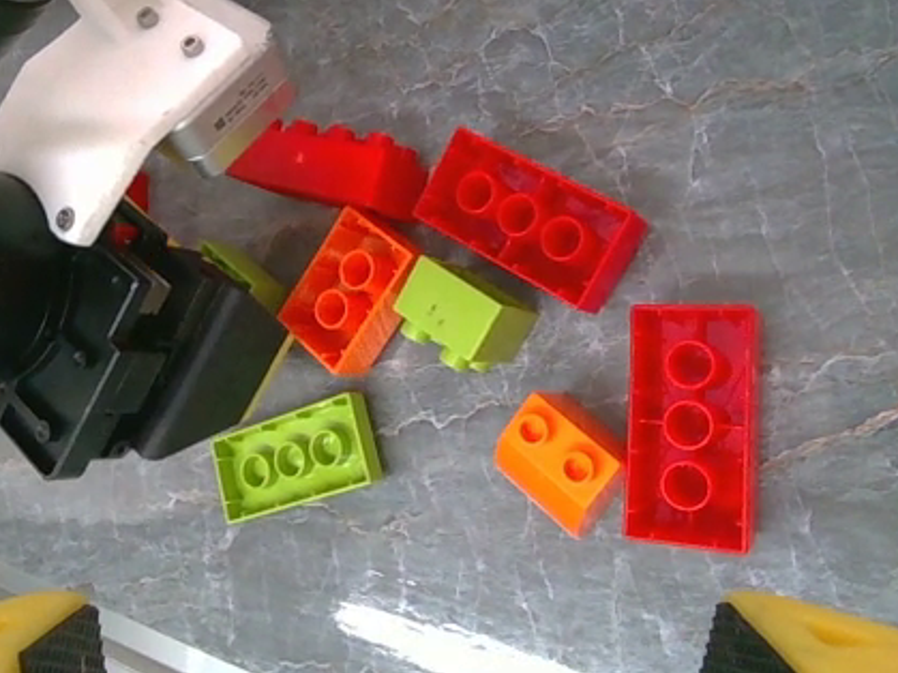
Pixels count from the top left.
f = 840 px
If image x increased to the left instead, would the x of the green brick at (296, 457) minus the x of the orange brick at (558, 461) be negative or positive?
positive
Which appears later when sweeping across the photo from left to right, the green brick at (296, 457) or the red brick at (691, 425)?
the red brick
